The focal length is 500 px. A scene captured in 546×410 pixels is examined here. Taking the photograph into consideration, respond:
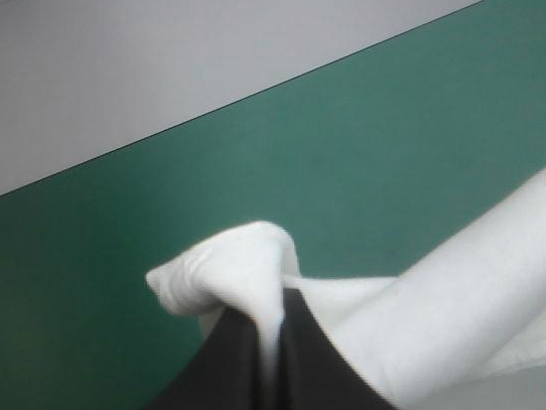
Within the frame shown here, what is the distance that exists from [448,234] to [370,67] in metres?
0.242

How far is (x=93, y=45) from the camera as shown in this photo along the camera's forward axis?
2.273 ft

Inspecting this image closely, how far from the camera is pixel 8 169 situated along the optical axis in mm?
598

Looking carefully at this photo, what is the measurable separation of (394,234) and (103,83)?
1.388 ft

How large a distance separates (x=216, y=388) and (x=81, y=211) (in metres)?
0.527

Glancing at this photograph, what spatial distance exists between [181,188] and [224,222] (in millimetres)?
68

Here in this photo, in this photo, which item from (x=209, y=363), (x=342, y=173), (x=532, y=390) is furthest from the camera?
(x=342, y=173)

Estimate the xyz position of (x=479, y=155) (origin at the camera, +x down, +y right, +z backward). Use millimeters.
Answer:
(-54, 225, -551)

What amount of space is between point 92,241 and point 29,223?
3.15 inches

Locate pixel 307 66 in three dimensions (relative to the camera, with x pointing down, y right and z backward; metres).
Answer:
(-0.178, 0.045, -0.639)

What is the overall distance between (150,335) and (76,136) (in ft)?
0.919

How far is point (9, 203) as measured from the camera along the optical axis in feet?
1.878

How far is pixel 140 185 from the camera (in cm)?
57.0

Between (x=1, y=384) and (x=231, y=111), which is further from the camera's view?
(x=231, y=111)

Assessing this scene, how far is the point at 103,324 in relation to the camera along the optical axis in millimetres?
491

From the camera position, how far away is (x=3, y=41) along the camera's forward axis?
0.713m

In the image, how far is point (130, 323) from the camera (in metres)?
0.489

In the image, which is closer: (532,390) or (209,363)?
(209,363)

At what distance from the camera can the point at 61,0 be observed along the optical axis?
74.7cm

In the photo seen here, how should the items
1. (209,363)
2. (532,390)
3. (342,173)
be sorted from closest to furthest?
(209,363) < (532,390) < (342,173)

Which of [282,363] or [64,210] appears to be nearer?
[282,363]

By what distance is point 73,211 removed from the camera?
1.838 ft

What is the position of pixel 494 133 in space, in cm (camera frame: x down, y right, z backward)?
(-8.0, 24.7, -56.4)
